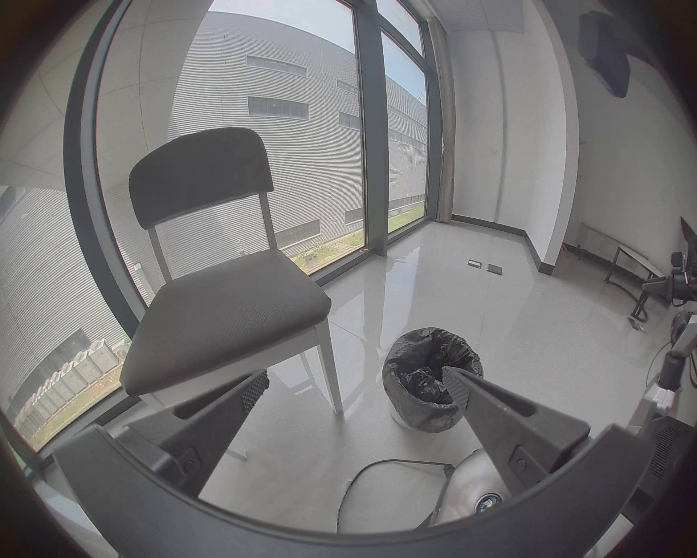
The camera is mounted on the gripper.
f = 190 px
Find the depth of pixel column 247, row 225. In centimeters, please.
77.3 centimeters
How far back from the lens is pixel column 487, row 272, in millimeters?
1200 millimeters
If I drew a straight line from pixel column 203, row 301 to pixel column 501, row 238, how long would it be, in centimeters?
270.8 centimeters
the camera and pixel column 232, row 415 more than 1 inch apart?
Yes
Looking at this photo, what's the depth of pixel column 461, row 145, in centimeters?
196.4 centimeters
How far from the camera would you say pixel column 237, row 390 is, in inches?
2.7 inches
